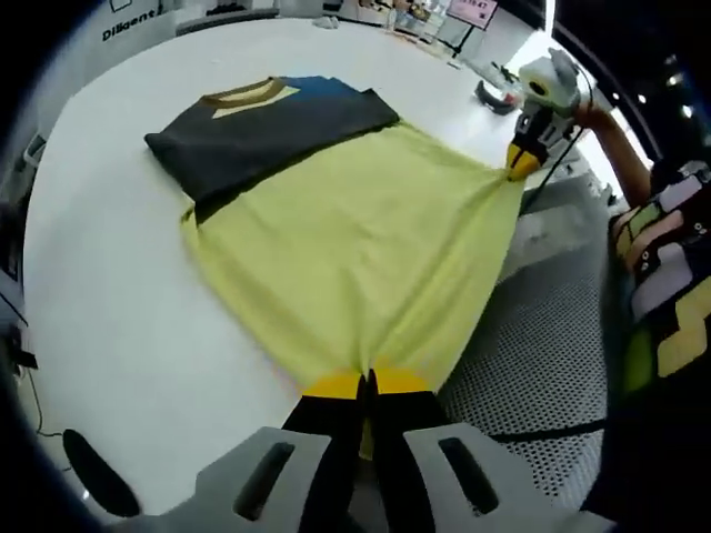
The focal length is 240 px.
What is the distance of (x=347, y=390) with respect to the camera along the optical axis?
0.090 meters

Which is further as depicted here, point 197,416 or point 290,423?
point 197,416

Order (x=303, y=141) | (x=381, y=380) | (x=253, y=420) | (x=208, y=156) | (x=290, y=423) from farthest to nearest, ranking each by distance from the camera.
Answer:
(x=303, y=141) → (x=208, y=156) → (x=253, y=420) → (x=381, y=380) → (x=290, y=423)

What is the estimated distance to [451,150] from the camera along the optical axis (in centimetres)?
28.9

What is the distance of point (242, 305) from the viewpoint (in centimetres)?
14.8

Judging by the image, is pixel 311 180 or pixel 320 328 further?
pixel 311 180

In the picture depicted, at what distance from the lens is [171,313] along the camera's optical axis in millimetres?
131

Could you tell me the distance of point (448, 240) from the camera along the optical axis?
19.7 cm

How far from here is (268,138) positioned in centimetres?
21.3

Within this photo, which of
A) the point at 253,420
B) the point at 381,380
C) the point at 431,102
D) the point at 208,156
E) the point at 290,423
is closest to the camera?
the point at 290,423

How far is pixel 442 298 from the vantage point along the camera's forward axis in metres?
0.162

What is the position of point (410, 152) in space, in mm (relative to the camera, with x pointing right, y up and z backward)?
(64, 146, -274)

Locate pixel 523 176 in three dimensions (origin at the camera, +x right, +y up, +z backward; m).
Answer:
(0.211, 0.116, -0.235)

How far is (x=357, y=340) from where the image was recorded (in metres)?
0.140

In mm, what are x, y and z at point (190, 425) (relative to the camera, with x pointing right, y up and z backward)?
(-122, -115, -106)

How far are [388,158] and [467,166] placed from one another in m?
0.114

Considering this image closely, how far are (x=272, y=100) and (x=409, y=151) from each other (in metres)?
0.201

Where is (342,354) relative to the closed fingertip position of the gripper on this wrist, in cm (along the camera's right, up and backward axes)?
(-0.8, -0.2, -0.9)

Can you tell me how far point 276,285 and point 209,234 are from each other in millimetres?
73

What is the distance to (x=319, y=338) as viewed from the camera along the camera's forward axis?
0.458 ft

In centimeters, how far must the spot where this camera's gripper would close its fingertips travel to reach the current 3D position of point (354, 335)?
1.9

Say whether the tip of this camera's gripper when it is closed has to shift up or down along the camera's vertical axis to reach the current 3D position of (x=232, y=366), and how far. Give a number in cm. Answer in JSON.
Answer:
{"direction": "down", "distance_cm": 2.0}

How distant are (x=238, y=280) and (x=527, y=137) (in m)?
0.364

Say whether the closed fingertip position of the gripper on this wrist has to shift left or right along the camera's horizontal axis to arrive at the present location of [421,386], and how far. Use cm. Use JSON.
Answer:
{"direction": "right", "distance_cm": 2.8}

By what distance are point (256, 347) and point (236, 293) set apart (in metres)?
0.040

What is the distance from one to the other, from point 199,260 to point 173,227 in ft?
0.154

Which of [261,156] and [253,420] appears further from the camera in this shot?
[261,156]
